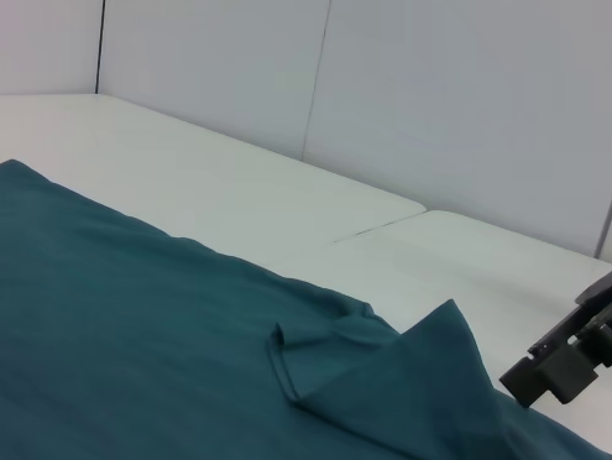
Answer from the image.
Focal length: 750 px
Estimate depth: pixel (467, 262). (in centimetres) 73.6 centimetres from the camera.
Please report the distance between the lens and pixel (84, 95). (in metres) Approximately 1.131 metres.
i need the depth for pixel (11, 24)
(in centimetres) 101.0 centimetres, roughly.
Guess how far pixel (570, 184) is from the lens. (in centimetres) It's 83.6 centimetres away.
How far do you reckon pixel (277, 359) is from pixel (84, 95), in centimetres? About 78.8 centimetres, straight-line.
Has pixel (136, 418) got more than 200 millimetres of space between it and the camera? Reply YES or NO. YES
